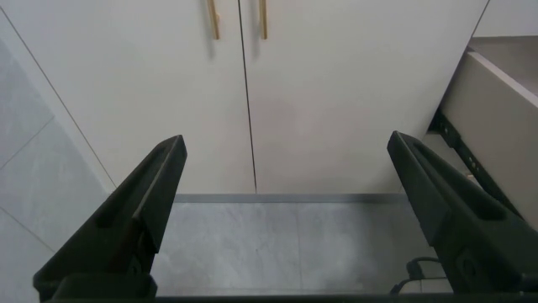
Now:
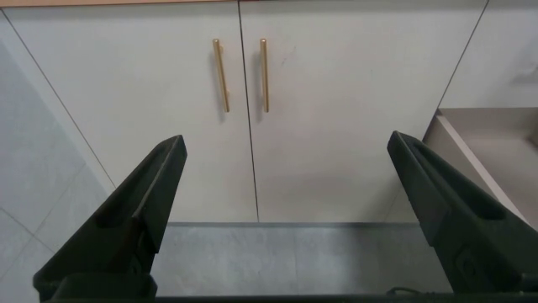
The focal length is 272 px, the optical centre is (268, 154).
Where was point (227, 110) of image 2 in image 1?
[217, 39]
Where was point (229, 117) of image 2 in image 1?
[220, 50]
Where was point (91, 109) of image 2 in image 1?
[54, 42]
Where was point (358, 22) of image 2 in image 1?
out of view
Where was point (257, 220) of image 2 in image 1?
[255, 191]
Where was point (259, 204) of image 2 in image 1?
[256, 170]
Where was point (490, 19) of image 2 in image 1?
out of view
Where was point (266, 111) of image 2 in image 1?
[264, 38]
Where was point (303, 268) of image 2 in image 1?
[307, 246]
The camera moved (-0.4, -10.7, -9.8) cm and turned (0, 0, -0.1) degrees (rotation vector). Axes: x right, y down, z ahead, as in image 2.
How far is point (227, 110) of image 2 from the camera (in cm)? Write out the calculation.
Same point in image 1: (217, 39)
Lens distortion: small
With the camera's turn undone = (217, 39) rotated by (0, 0, 0.1) degrees = (217, 39)
Disparity in y = 39 - 110 = -71 px
Pixels from centre = 39 - 154 = -115 px
Depth = (focal length · move down - pixels from centre · move ahead) / disparity = (272 · (-10.7) - (-115) · (-9.8)) / (-71) = (-2910.4 - 1127) / (-71) = -4037.4 / (-71) = 56.9 cm
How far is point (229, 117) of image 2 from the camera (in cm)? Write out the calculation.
Same point in image 1: (220, 50)
Lens distortion: small
With the camera's turn undone = (220, 50) rotated by (0, 0, 0.1) degrees = (220, 50)
Disparity in y = 50 - 117 = -67 px
Pixels from centre = 50 - 154 = -104 px
Depth = (focal length · move down - pixels from centre · move ahead) / disparity = (272 · (-10.7) - (-104) · (-9.8)) / (-67) = (-2910.4 - 1019.2) / (-67) = -3929.6 / (-67) = 58.7 cm
